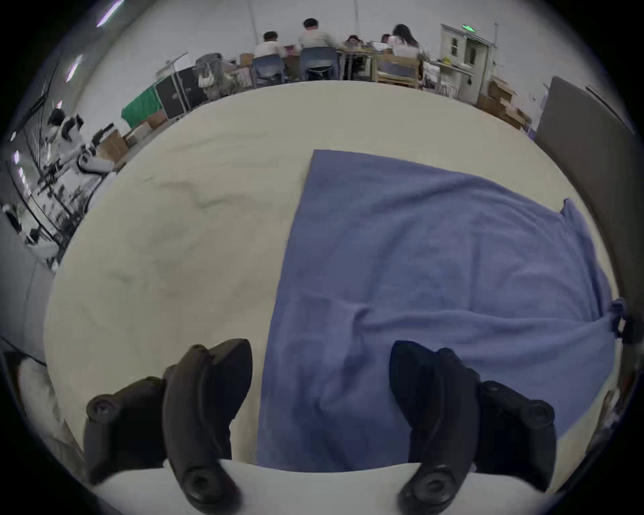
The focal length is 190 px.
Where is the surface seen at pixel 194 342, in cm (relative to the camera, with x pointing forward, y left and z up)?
(11.6, 9.8, -6.4)

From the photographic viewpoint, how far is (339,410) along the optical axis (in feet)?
0.301

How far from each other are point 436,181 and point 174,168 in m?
0.430

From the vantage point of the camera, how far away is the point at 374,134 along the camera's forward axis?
0.259m

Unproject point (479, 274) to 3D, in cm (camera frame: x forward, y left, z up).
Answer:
(13.1, -13.8, -1.4)

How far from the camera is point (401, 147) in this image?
0.236 m

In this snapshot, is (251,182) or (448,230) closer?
(448,230)

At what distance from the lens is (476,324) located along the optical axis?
0.109 metres

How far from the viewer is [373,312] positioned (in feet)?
0.401

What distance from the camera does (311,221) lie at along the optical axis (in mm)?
166

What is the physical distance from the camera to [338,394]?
9.8 centimetres

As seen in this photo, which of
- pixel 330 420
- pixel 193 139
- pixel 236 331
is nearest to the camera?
pixel 330 420

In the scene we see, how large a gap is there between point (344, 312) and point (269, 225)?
0.331 feet

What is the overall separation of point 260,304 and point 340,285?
0.195 ft

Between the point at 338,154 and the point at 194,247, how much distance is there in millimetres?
202

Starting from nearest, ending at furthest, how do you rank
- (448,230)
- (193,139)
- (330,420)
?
(330,420) → (448,230) → (193,139)

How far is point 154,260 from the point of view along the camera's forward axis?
15.7 centimetres

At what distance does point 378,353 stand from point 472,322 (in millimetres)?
79

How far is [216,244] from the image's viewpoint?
16.1cm

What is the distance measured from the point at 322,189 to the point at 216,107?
840 mm

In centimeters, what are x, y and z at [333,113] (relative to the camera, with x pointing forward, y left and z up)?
(32.5, -2.4, 30.4)

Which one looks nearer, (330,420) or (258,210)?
(330,420)

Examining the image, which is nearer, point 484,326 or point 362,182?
point 484,326
